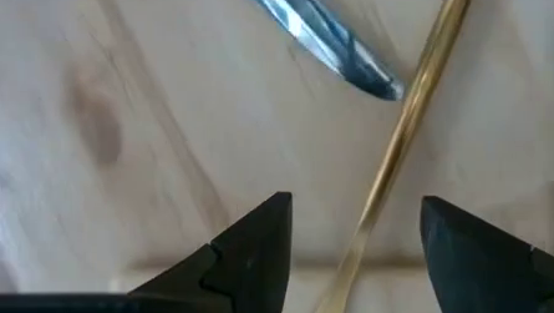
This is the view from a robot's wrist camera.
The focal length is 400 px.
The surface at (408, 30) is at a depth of 13.6 cm.
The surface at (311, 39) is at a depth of 14.3 cm.
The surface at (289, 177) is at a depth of 15.2 cm.
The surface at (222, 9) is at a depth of 15.1 cm.
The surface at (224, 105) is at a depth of 15.4 cm.
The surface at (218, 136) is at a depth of 15.6 cm.
